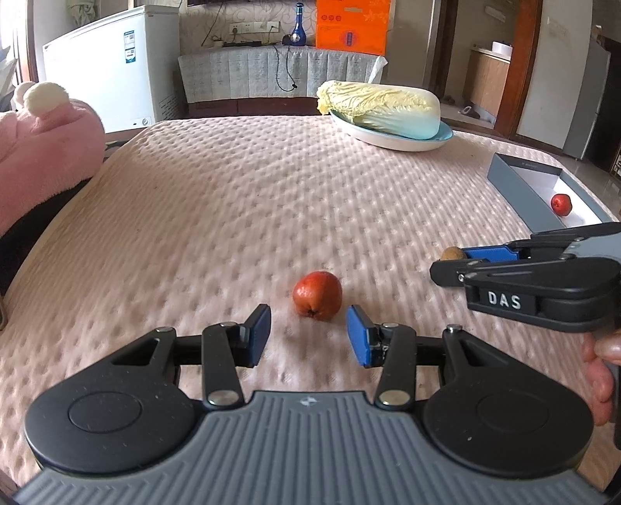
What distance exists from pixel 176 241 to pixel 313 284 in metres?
0.14

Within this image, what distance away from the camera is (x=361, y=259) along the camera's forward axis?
228mm

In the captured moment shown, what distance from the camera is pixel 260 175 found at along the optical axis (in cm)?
31.8

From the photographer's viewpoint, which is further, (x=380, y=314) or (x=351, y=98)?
(x=351, y=98)

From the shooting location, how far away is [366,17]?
4.039ft

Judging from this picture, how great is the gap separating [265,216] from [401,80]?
6.906 ft

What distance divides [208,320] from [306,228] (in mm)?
120

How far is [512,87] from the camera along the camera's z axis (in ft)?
6.25

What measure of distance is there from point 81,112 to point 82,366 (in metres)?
0.30

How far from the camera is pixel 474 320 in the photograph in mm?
185

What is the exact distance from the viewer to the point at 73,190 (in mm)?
254

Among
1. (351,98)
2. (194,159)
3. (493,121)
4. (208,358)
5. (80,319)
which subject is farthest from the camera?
(493,121)

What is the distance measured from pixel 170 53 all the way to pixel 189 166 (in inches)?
67.89

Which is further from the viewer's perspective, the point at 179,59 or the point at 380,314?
the point at 179,59

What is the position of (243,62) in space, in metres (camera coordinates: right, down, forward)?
(-0.390, -1.061, 1.429)

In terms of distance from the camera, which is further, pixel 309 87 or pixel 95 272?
pixel 309 87

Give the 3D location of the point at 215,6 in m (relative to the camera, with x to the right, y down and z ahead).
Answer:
(-0.658, -1.660, 1.443)

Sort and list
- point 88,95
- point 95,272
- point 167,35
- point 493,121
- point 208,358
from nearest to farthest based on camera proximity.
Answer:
point 208,358 < point 95,272 < point 88,95 < point 167,35 < point 493,121

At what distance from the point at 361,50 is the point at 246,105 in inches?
30.49

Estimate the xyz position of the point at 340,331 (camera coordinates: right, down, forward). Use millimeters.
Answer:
(20, 56, 179)

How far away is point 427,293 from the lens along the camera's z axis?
0.670ft

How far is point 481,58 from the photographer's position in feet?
7.90

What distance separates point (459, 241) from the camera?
25.1 centimetres
